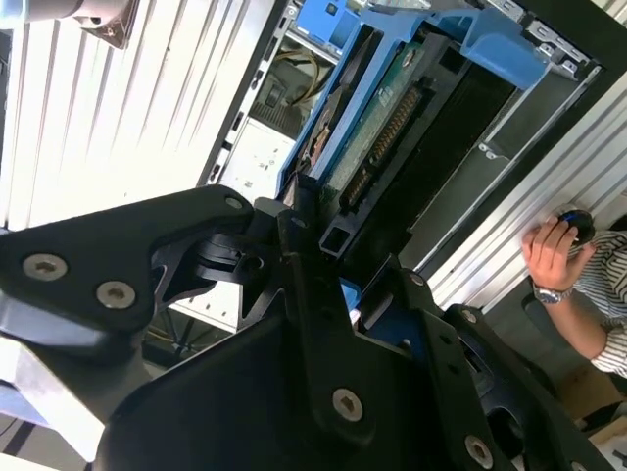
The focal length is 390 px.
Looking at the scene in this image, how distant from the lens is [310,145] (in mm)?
197

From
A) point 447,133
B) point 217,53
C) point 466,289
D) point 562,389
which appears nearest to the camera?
point 447,133

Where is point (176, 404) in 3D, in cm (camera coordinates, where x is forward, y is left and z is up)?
(6.1, 2.1, -2.7)

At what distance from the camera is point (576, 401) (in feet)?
6.768

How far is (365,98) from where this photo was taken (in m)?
0.141

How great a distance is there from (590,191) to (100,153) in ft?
2.865

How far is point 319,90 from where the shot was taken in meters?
0.589

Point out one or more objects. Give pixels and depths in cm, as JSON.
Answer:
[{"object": "disk", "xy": [384, 117], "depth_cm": 11.9}]

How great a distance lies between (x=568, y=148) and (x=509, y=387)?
2.227ft

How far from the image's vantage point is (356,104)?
0.486 feet

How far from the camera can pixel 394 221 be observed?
0.413 ft

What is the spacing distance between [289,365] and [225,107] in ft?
1.416

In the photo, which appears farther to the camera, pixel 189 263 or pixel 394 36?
pixel 394 36

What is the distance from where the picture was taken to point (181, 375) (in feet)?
0.214

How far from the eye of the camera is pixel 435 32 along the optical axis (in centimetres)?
11.2

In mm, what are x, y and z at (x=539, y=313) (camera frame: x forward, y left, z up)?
(888, -525, -187)

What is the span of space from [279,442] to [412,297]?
0.219 ft

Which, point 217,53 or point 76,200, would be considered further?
point 76,200
